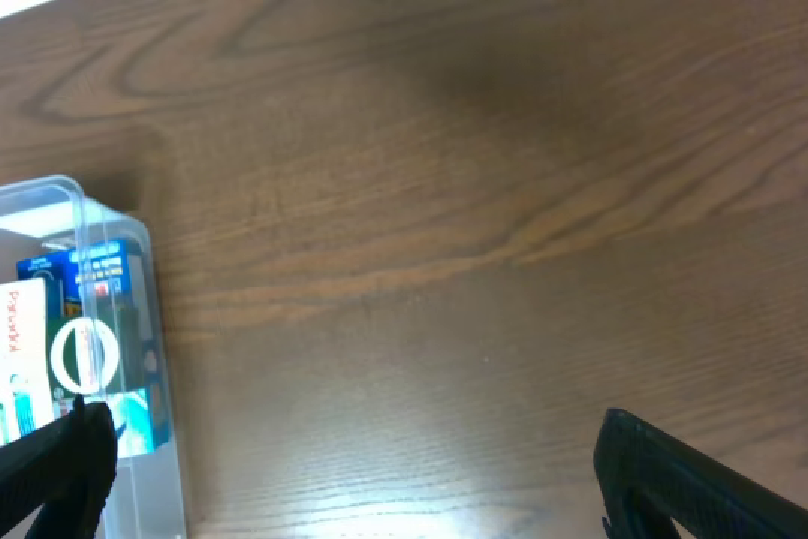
axial distance tip to the container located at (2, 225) (cm) = 28.9
the container left/right of gripper = left
